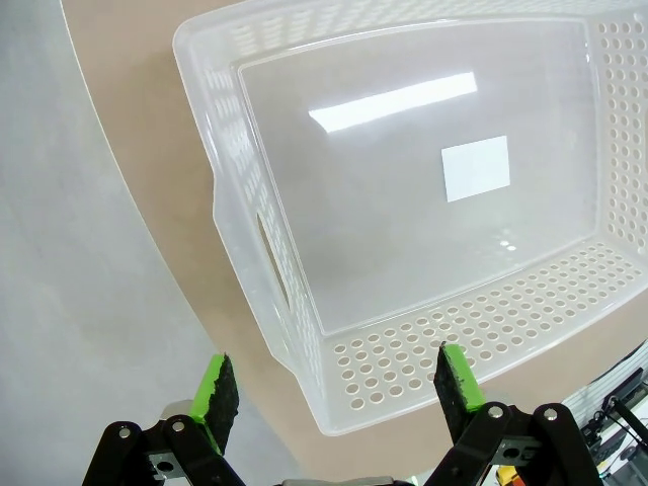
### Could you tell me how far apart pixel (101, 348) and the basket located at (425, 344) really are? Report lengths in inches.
52.1in.

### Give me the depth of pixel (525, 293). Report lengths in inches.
9.3in.

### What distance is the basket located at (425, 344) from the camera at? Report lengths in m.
0.225m.

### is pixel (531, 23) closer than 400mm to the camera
Yes.

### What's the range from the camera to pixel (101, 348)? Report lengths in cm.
115.3cm.

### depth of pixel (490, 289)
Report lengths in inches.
9.9in.

